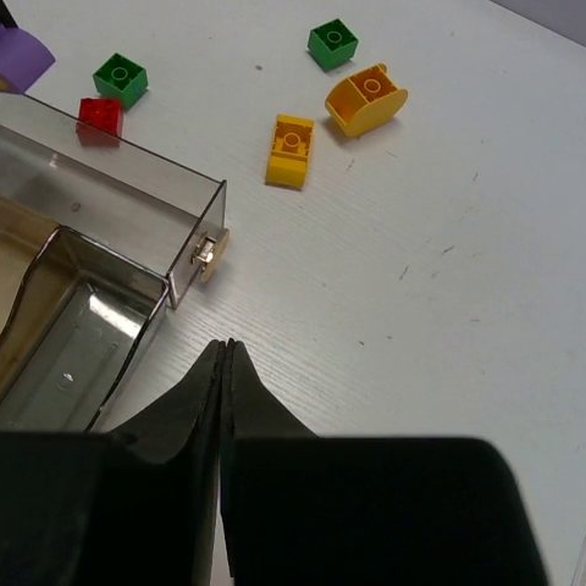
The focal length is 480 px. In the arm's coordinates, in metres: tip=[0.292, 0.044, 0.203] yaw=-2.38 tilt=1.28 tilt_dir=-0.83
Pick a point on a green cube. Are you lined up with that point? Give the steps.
Green cube: at (332, 45)
Where the gripper would land if lowered straight down: (215, 430)
Error right in the image ~ 0.095 m
Error up in the image ~ 0.334 m
Image right, in the arm's axes = (cos(yaw), sin(yaw)) = (cos(-2.38), sin(-2.38)) = (-0.724, -0.690)
Image up, in the arm's axes = (-sin(yaw), cos(yaw)) = (0.690, -0.724)
Move = error right * image right + error up * image up = 0.095 * (-0.724, -0.690) + 0.334 * (0.690, -0.724) = (0.162, -0.307) m
Target = tip + move = (0.292, 0.044) + (0.162, -0.307) = (0.454, -0.263) m
Distance to move = sqrt(0.162**2 + (-0.307)**2) = 0.347 m
Lined up (within 0.02 m)? 0.347 >= 0.02, so no
